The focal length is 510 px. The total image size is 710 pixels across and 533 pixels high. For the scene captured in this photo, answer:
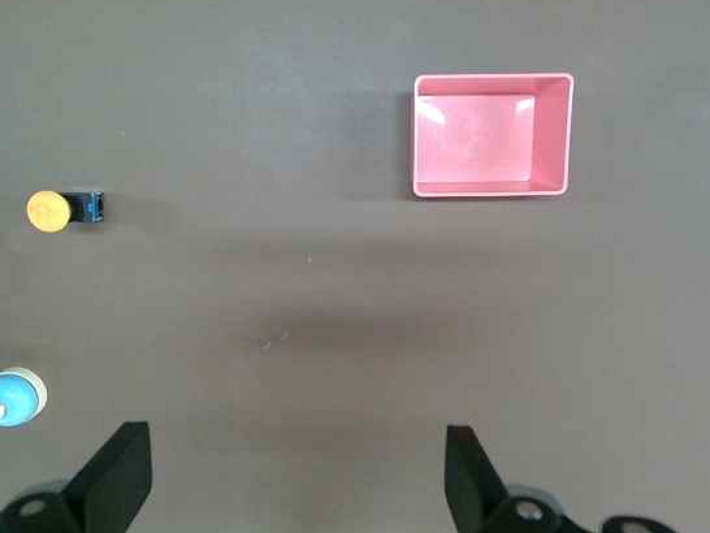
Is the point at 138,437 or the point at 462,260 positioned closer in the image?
the point at 138,437

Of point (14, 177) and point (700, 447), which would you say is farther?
point (700, 447)

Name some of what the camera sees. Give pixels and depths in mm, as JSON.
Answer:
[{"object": "pink box", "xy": [492, 137], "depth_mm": 531}, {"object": "bell", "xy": [11, 397], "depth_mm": 535}, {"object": "yellow button", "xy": [48, 211], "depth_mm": 455}]

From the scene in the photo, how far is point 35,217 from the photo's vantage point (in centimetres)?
45.5

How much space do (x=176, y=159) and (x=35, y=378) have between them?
0.993 feet

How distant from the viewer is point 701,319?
583 millimetres

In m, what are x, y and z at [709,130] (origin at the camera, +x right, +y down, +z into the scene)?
(0.376, -0.145, 0.541)

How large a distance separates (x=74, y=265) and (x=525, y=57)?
53.3 centimetres

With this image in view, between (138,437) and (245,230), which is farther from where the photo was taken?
(245,230)

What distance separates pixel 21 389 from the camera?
21.32 inches

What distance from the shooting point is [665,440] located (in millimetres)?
612

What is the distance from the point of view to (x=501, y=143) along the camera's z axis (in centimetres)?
53.2

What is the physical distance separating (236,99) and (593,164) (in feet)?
1.26

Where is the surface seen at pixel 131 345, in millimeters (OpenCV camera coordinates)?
(-254, 90, 565)

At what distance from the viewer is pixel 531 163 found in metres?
0.54

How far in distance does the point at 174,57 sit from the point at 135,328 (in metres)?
0.30

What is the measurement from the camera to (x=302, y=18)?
1.645 ft

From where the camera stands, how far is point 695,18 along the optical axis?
517 millimetres
